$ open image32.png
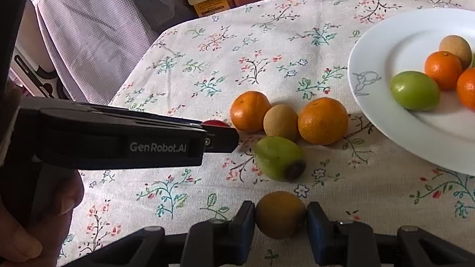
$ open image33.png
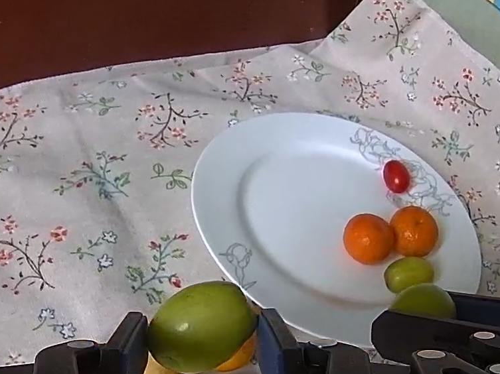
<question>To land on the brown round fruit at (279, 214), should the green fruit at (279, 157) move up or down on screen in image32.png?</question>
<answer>Down.</answer>
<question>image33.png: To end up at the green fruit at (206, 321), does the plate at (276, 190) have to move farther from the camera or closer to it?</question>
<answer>Closer.</answer>
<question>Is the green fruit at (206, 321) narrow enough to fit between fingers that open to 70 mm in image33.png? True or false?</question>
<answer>True.</answer>
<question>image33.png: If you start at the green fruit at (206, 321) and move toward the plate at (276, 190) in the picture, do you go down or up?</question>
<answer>Up.</answer>
